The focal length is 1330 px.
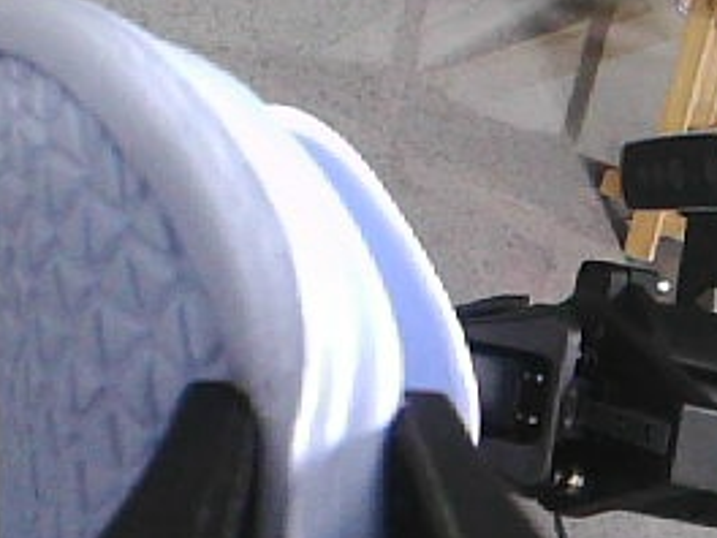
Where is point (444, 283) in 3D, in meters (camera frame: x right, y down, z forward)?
(0.041, 0.007, 0.656)

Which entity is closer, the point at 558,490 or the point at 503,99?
the point at 558,490

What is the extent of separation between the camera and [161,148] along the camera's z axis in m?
0.126

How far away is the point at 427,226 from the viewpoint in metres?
0.668

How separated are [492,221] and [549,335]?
36.2 centimetres

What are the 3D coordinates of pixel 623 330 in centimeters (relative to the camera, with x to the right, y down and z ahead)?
(7.7, 1.7, 39.8)

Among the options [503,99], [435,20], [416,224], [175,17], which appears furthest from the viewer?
[503,99]

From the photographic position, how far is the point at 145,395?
0.423 ft

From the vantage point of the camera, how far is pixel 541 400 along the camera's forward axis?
1.282 ft

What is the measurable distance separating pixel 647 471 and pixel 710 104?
0.635 meters

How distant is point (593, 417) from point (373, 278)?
274 mm

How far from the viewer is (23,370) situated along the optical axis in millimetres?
154

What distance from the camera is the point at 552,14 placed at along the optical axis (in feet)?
3.442

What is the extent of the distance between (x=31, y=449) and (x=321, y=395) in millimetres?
57

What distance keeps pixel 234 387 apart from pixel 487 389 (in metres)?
0.291

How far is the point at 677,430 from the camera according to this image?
350mm

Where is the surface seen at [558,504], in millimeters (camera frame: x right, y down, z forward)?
(58, 67, 404)

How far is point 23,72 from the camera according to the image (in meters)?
0.147

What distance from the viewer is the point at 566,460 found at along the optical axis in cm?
39.3

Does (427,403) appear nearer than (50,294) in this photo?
Yes

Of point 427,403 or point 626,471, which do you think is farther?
point 626,471

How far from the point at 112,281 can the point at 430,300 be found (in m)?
0.034

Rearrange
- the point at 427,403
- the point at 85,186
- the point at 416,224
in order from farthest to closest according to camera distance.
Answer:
the point at 416,224, the point at 85,186, the point at 427,403
